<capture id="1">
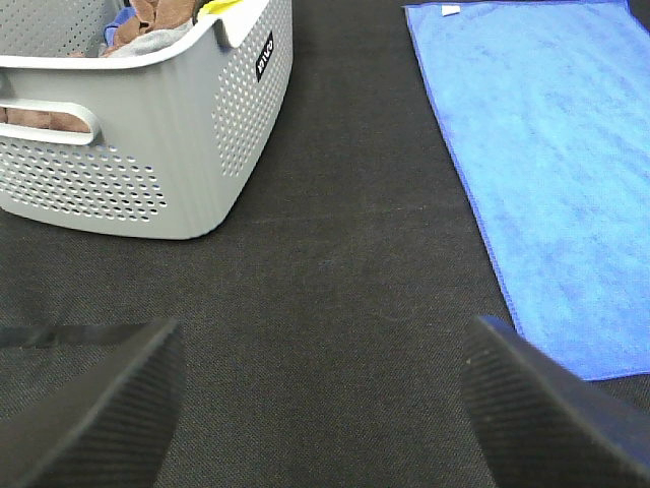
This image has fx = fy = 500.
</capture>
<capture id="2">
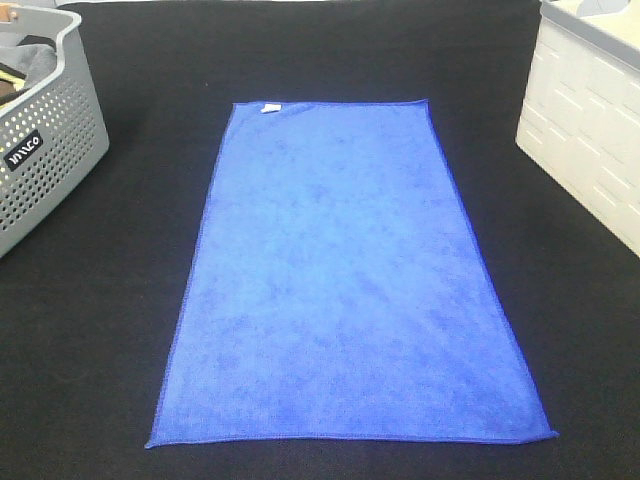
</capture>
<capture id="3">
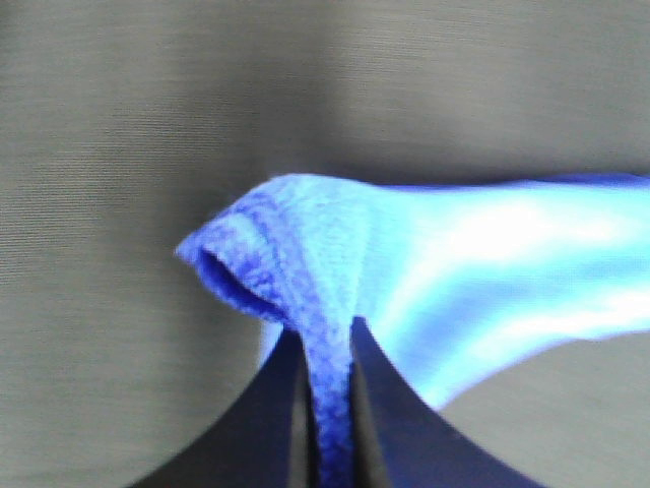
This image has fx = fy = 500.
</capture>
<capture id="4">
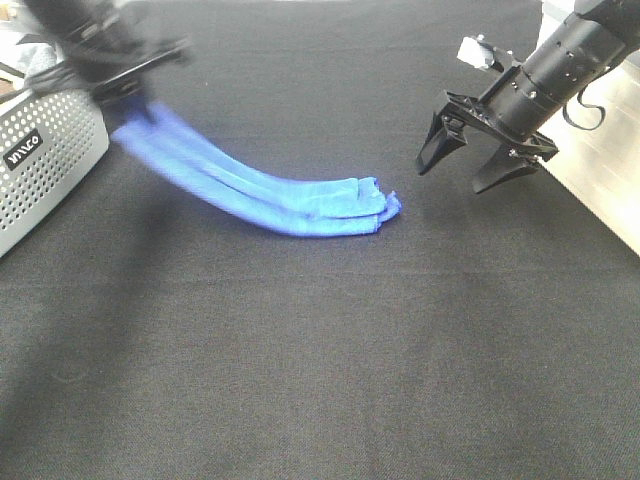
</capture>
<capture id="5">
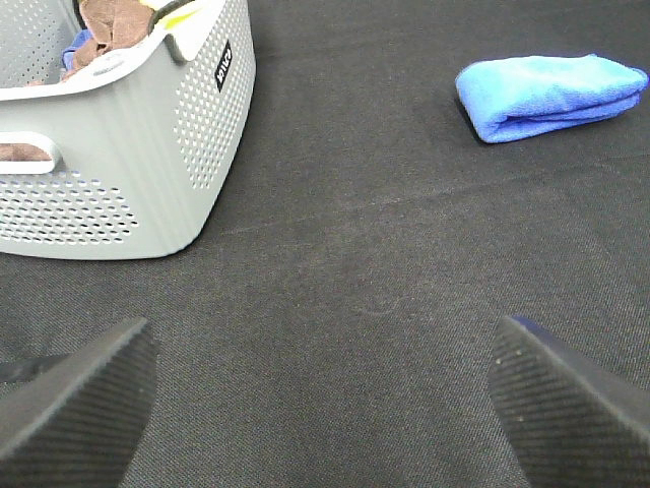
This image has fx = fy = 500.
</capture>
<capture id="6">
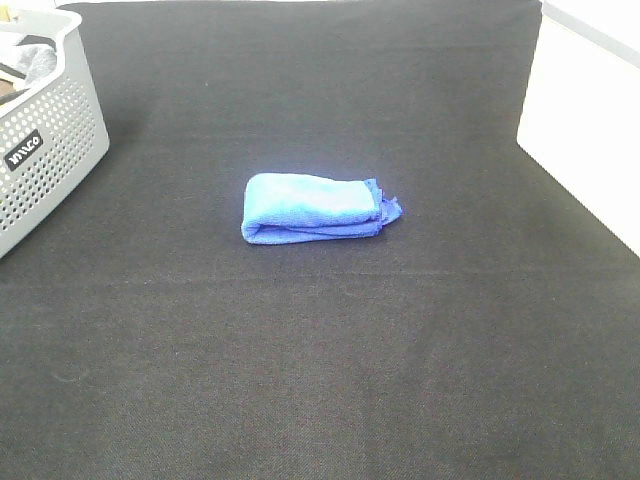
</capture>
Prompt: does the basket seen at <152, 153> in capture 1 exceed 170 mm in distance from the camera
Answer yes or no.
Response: yes

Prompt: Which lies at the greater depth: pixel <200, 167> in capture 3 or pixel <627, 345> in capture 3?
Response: pixel <627, 345> in capture 3

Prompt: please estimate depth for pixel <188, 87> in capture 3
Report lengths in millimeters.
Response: 214 mm

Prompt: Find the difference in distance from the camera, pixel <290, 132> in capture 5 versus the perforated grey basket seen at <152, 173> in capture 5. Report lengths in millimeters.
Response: 169 mm

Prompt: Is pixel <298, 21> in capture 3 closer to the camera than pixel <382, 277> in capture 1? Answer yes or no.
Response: yes

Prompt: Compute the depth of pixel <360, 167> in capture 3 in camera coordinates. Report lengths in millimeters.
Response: 241 mm

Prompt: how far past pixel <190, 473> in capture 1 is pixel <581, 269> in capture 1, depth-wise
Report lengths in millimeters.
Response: 96 mm

